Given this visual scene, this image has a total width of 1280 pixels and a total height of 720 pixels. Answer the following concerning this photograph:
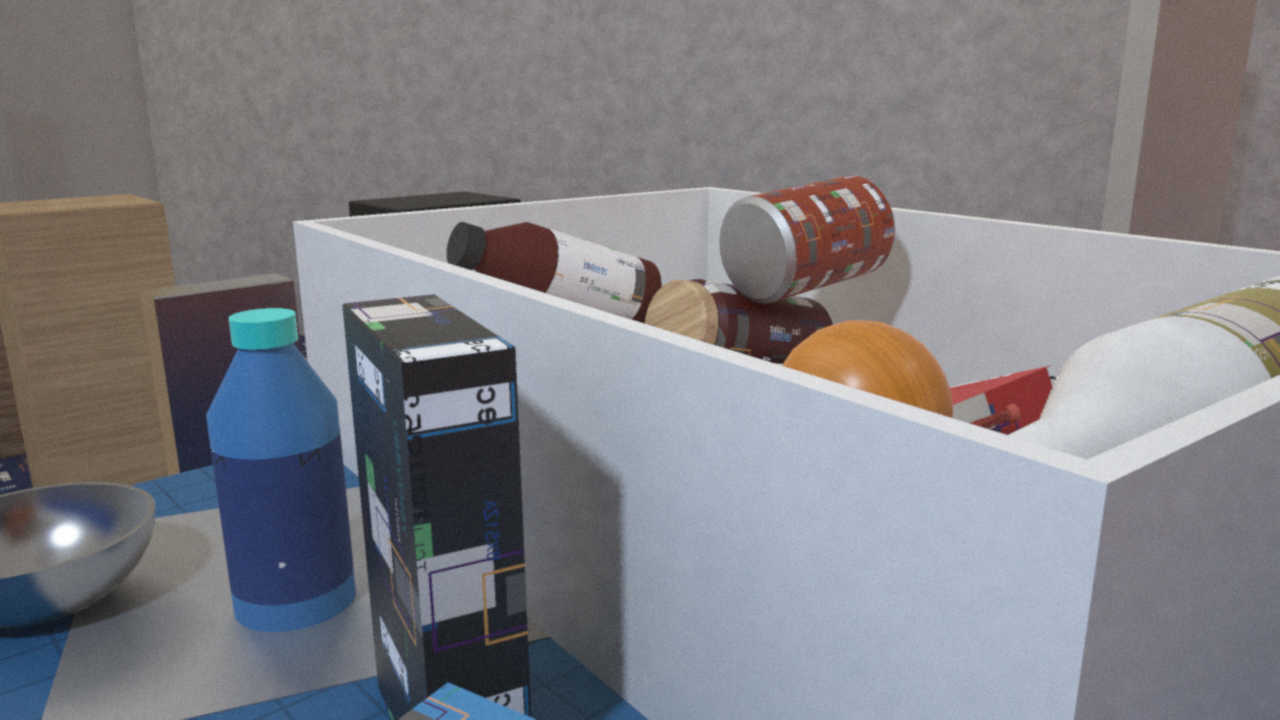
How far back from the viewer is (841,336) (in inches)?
15.42

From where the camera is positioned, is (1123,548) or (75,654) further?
(75,654)

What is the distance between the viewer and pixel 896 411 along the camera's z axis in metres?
0.27

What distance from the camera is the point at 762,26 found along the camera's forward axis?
135.58 inches

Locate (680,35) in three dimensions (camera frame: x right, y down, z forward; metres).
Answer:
(0.153, -1.227, 3.552)

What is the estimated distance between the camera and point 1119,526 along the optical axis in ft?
0.75

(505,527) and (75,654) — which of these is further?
(75,654)

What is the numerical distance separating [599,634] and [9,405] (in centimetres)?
324.0

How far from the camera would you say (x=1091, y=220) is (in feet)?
10.65

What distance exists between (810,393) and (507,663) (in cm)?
15.0

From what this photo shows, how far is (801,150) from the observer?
3.51 metres

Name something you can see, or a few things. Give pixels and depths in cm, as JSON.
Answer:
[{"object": "bolt", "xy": [1000, 417], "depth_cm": 48.8}]

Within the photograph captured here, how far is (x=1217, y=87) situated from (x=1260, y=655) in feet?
7.61

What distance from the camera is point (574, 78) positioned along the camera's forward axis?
3736 millimetres

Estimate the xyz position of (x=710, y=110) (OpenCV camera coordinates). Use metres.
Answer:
(0.269, -0.953, 3.588)

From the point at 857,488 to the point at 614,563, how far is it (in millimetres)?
151

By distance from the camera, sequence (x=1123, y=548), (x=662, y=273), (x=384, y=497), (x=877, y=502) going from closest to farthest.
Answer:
(x=1123, y=548), (x=877, y=502), (x=384, y=497), (x=662, y=273)

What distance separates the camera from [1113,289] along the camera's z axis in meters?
0.60
